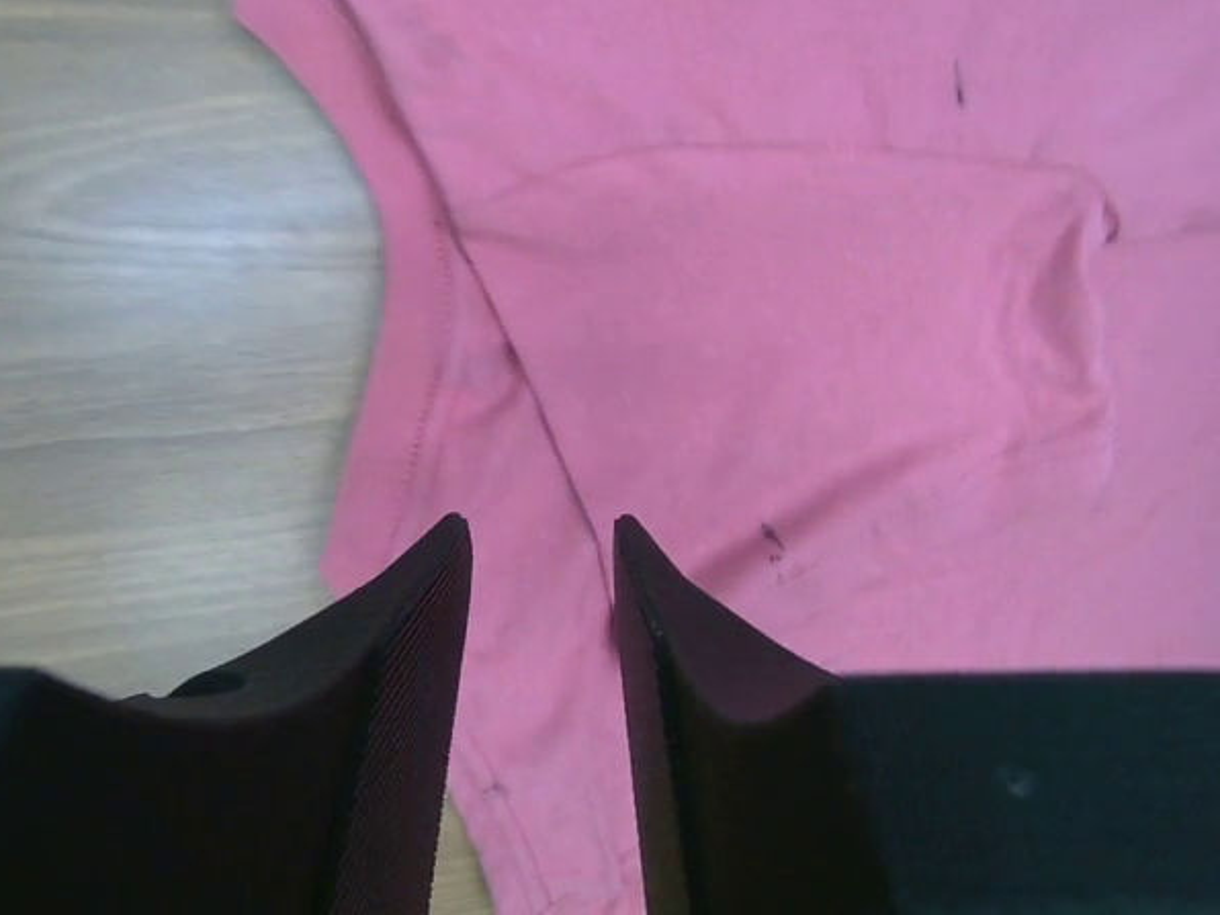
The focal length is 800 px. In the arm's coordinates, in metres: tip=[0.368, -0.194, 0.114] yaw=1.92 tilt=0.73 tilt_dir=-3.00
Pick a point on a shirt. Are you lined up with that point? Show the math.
Shirt: pixel (789, 301)
Where the gripper would land, going straight down: (492, 428)
Offset right in the image ~ 0.096 m
Offset up in the image ~ 0.038 m
Image right, in the arm's axes = (cos(yaw), sin(yaw)) = (cos(1.92), sin(1.92)) = (-0.342, 0.940)
Image up, in the arm's axes = (-sin(yaw), cos(yaw)) = (-0.940, -0.342)
Move = offset right * image right + offset up * image up = 0.096 * (-0.342, 0.940) + 0.038 * (-0.940, -0.342) = (-0.069, 0.077) m
Target = tip + move = (0.368, -0.194) + (-0.069, 0.077) = (0.299, -0.117) m
Distance to move = sqrt((-0.069)**2 + 0.077**2) = 0.103 m
Lined up (within 0.02 m)? 0.103 >= 0.02, so no
